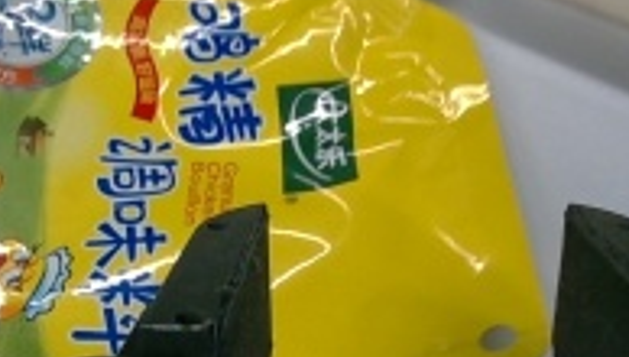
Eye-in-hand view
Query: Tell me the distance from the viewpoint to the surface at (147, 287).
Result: 6.3 inches
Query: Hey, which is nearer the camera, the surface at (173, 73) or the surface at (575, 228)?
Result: the surface at (575, 228)
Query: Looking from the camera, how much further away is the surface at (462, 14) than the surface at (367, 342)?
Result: 2.3 inches
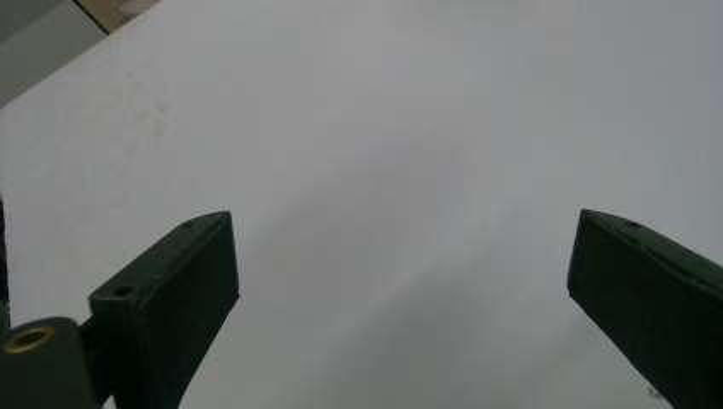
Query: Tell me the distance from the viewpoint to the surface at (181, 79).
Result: 10.8 inches
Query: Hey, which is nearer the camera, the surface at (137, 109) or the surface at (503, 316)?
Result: the surface at (503, 316)
